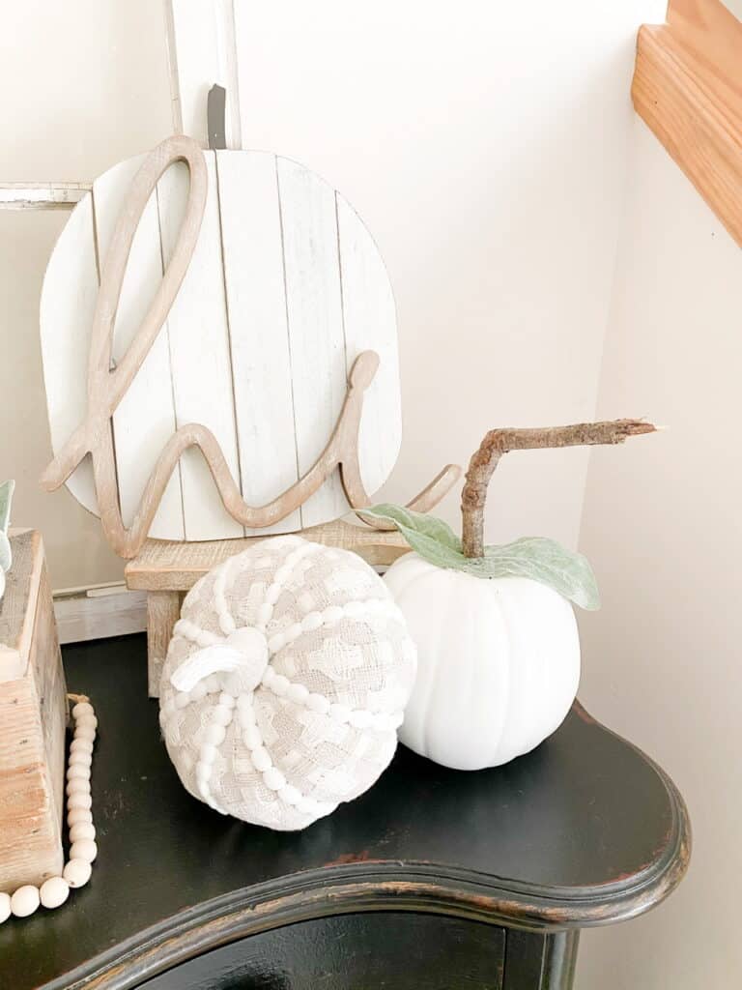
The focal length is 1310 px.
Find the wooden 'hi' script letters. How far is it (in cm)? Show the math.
Position in the image: (190, 433)
Edges: (116, 224), (271, 525)
Apparent size = sqrt((271 - 116)**2 + (525 - 224)**2) = 339 px
Real size ~ 28.0 cm
Distance from the camera = focal length * real size / apparent size = 1310 * 28.0 / 339 = 108.2 cm
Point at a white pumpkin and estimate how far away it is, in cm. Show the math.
Position in the image: (491, 616)
Edges: (464, 768), (527, 431)
Apparent size = sqrt((527 - 464)**2 + (768 - 431)**2) = 343 px
Real size ~ 26.5 cm
Distance from the camera = focal length * real size / apparent size = 1310 * 26.5 / 343 = 101.2 cm
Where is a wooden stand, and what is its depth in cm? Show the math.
Position in the image: (200, 559)
Edges: (128, 586), (396, 531)
Apparent size = sqrt((396 - 128)**2 + (586 - 531)**2) = 274 px
Real size ~ 23.2 cm
Distance from the camera = focal length * real size / apparent size = 1310 * 23.2 / 274 = 110.9 cm
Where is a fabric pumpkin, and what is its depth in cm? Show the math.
Position in the image: (285, 683)
Edges: (247, 821), (323, 547)
Apparent size = sqrt((323 - 247)**2 + (821 - 547)**2) = 284 px
Real size ~ 20.6 cm
Distance from the camera = focal length * real size / apparent size = 1310 * 20.6 / 284 = 95.0 cm
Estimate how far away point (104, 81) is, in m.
1.145
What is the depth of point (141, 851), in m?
0.967
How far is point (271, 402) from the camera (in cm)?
115.2
